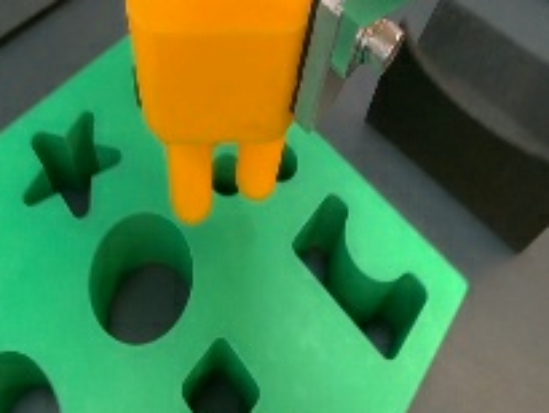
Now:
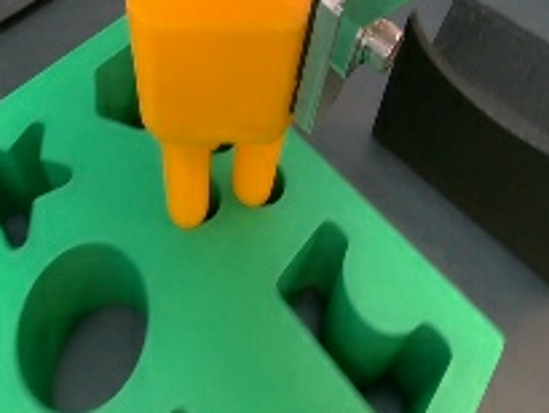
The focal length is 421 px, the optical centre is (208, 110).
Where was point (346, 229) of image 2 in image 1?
[346, 201]
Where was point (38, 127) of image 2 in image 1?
[88, 116]
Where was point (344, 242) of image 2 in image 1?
[344, 211]
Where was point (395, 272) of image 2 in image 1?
[385, 234]
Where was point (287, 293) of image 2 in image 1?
[299, 251]
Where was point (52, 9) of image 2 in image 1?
[79, 3]
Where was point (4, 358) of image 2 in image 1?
[80, 302]
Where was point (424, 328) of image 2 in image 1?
[407, 276]
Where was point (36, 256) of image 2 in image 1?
[98, 223]
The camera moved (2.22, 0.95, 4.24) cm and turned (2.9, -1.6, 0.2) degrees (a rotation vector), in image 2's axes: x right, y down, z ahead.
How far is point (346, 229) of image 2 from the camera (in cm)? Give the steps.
Same point in image 1: (346, 201)
Lens distortion: small, but non-square pixels can throw off triangulation
Depth by eye ≈ 18.9 cm
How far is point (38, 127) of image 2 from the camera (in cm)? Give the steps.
Same point in image 1: (88, 116)
Lens distortion: small
Corrected for the turn = (88, 116) rotated by (-2.9, 1.6, -0.2) degrees = (100, 138)
Disparity in x = 100 - 38 = 62 px
Pixels from centre = 100 - 208 = -108 px
Depth = (focal length * move right - pixels from centre * move ahead) / disparity = (421 * 2.22 - (-108) * 4.24) / 62 = (934.62 - (-457.92)) / 62 = 1392.54 / 62 = 22.5 cm
